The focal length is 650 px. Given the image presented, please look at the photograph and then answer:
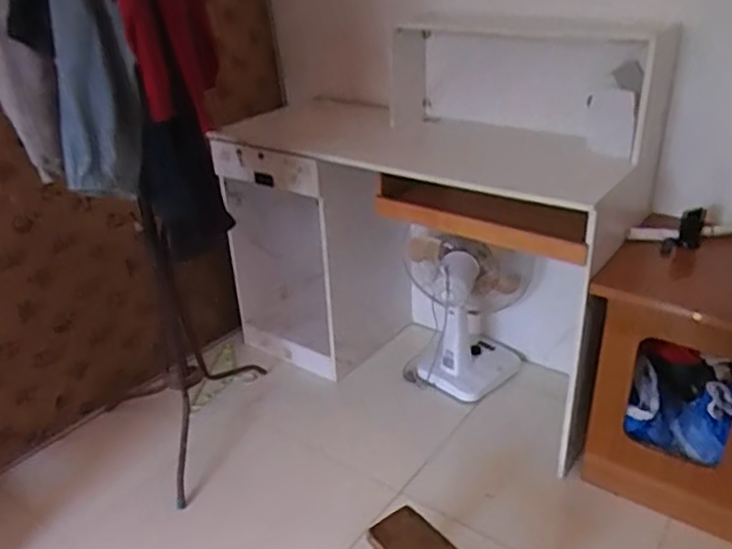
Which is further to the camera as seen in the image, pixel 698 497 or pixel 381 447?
pixel 381 447

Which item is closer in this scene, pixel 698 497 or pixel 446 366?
pixel 698 497

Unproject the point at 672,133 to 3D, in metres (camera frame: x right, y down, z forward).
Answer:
(0.789, -0.364, 1.683)

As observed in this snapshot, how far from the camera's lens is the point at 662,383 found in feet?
5.353

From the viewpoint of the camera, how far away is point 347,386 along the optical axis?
2023 mm

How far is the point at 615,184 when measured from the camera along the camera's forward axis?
1.512m

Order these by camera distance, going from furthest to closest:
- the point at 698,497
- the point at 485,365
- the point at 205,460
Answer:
the point at 485,365
the point at 205,460
the point at 698,497

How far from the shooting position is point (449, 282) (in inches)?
72.82

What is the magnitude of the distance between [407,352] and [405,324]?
0.349 ft

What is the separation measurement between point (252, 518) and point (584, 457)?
84.3 cm

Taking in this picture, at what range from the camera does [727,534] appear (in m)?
1.447

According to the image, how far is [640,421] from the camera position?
153.0 centimetres

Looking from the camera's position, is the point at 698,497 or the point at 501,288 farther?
the point at 501,288

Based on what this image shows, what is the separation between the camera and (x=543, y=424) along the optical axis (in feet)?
5.658

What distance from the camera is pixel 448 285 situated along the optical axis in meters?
1.848

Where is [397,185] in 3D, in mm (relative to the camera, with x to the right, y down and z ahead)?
(77, -218, 1592)

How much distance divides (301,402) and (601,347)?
0.904 m

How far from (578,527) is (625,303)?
56.3 centimetres

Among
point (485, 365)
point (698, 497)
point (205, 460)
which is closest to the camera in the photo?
point (698, 497)

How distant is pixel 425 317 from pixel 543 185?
27.42 inches

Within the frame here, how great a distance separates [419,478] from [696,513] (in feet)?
2.121

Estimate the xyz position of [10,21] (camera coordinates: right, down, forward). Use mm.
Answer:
(-635, -452, 1164)

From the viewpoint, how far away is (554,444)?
1.691 meters
